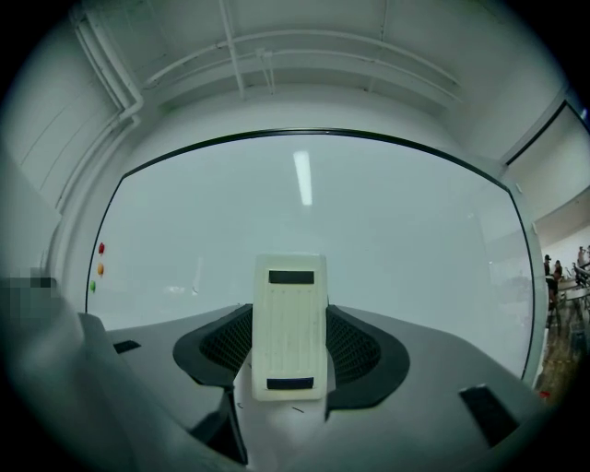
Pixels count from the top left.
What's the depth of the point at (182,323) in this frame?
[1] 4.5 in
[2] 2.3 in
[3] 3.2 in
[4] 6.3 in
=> 1
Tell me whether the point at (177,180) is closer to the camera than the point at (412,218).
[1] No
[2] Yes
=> 1
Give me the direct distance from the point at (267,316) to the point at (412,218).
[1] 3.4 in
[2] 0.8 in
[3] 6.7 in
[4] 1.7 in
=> 3
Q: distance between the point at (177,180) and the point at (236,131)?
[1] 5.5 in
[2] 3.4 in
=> 1
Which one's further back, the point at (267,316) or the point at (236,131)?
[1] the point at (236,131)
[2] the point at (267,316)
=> 1
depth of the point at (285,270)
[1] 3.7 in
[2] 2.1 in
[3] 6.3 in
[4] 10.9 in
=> 1
